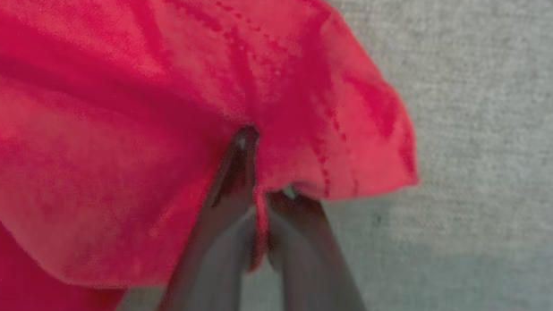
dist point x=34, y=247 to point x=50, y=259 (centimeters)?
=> about 0.4 cm
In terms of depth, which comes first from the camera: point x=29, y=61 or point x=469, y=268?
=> point x=29, y=61
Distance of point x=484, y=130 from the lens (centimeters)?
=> about 9.8 cm
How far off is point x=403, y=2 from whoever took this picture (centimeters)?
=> about 8.8 cm
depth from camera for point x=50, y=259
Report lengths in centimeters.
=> about 9.8 cm
